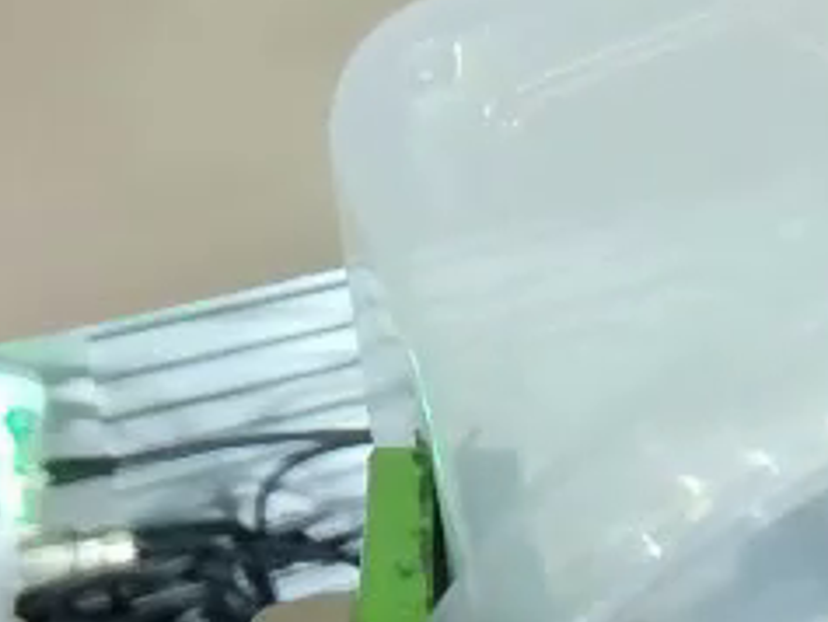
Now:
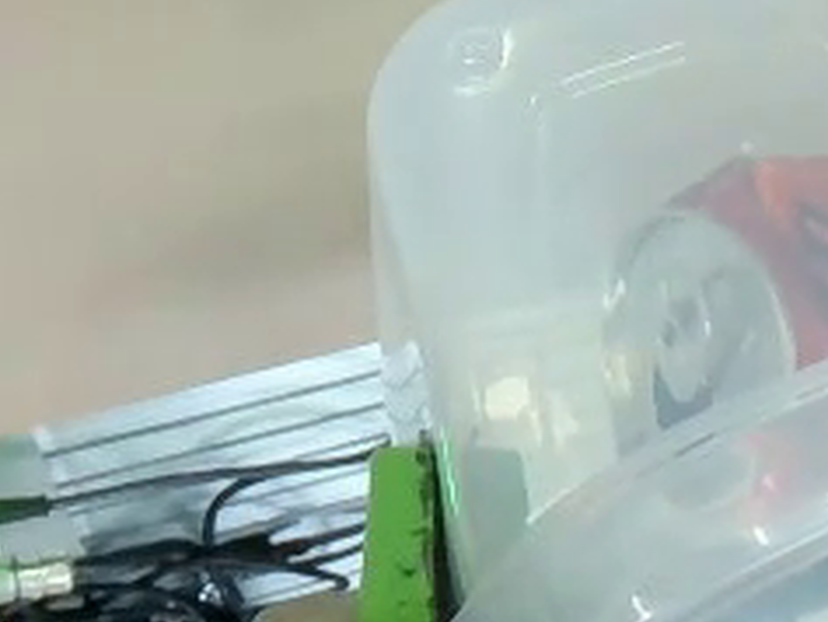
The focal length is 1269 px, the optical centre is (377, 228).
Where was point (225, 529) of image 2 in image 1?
[272, 516]
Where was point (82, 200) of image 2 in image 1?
[312, 17]
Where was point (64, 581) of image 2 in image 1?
[122, 555]
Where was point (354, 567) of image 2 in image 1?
hidden
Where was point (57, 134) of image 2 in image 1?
out of view
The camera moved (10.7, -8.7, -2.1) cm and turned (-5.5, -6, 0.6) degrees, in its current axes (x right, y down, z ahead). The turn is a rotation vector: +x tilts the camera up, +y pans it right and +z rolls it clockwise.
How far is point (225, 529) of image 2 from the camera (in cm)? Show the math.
In image 1: (272, 516)
Lens distortion: small
With the camera's turn undone = (272, 516) rotated by (5.5, 6, -0.6) degrees = (408, 390)
Shift in x = 408 − 225 = 183 px
Pixels from centre = 408 − 377 = 31 px
Depth = (focal length × move right − pixels from centre × move ahead) ÷ shift = (1269 × 10.7 − 31 × (-2.1)) ÷ 183 = (13578.3 − (-65.1)) ÷ 183 = 13643.4 ÷ 183 = 74.6 cm
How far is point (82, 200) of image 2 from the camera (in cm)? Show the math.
In image 1: (312, 17)
Lens distortion: small
With the camera's turn undone = (312, 17) rotated by (5.5, 6, -0.6) degrees = (442, -111)
Shift in x = 442 − 82 = 360 px
Pixels from centre = 442 − 377 = 65 px
Depth = (focal length × move right − pixels from centre × move ahead) ÷ shift = (1269 × 10.7 − 65 × (-2.1)) ÷ 360 = (13578.3 − (-136.5)) ÷ 360 = 13714.8 ÷ 360 = 38.1 cm
